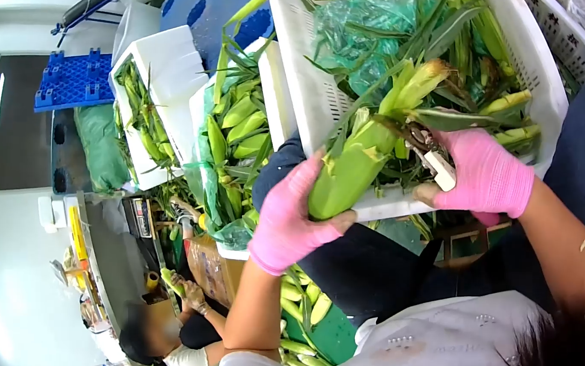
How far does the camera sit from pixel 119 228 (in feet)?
6.898

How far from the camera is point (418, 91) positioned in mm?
197

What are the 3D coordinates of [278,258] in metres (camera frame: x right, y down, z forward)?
(-0.017, 0.087, 0.292)

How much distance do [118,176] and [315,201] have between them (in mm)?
1866

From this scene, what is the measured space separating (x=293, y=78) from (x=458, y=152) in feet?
1.294

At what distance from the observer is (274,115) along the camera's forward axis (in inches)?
24.78

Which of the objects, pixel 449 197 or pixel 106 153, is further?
pixel 106 153

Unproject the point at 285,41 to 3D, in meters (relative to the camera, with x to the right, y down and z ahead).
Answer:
(-0.019, -0.310, 0.521)

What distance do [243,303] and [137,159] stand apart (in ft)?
4.319

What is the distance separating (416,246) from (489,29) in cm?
64.3

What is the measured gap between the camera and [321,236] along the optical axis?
0.945ft

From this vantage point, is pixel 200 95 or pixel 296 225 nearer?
pixel 296 225

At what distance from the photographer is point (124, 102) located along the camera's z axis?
3.730 feet

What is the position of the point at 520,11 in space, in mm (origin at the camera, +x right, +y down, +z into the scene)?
(336, -242, 209)

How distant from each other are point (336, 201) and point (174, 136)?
951 mm

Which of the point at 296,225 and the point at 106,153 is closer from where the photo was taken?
the point at 296,225

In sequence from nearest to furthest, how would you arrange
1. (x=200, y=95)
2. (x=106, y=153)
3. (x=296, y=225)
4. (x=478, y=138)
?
(x=478, y=138) < (x=296, y=225) < (x=200, y=95) < (x=106, y=153)

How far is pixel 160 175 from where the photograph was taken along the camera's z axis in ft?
4.267

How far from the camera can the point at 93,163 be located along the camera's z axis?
59.92 inches

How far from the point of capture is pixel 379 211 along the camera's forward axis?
1.400ft

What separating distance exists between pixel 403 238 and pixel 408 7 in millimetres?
652

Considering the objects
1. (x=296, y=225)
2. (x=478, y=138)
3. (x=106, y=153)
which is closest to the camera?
(x=478, y=138)

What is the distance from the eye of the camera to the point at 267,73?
0.627 metres
